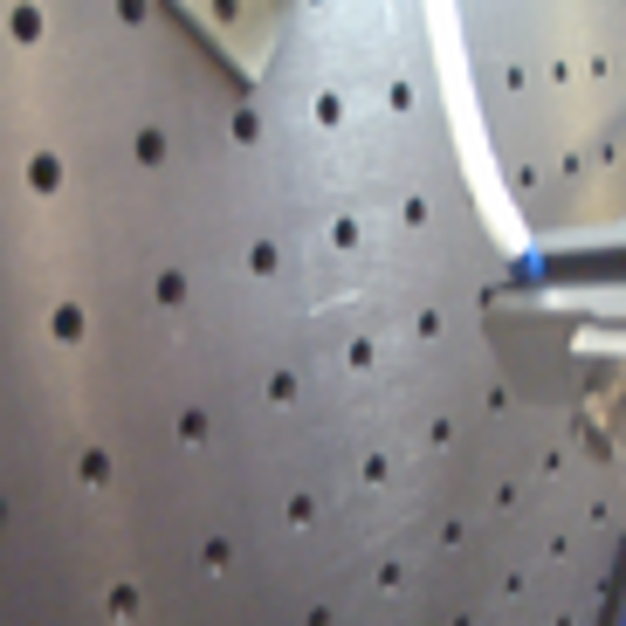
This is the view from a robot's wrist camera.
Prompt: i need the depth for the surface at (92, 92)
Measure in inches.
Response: About 5.9 inches.

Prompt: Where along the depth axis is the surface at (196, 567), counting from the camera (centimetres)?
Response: About 16.7 centimetres.

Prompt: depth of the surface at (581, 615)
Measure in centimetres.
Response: About 25.3 centimetres.

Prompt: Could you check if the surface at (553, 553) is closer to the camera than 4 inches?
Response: No.

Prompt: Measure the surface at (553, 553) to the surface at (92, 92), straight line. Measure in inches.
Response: About 7.6 inches.

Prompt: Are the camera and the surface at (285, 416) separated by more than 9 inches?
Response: No.

